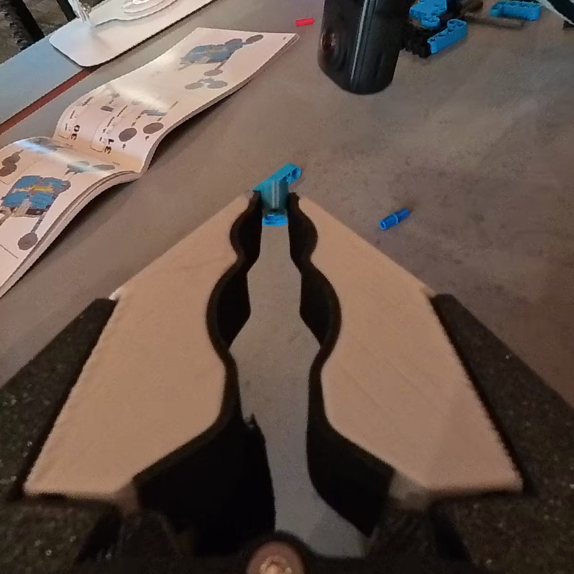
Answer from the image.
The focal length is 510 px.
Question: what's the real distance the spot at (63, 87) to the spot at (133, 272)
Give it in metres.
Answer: ~0.301 m

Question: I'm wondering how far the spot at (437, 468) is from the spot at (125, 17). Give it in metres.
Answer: ~0.604 m

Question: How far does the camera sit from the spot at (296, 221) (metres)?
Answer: ~0.124 m

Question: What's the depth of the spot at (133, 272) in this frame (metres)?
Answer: ~0.283 m

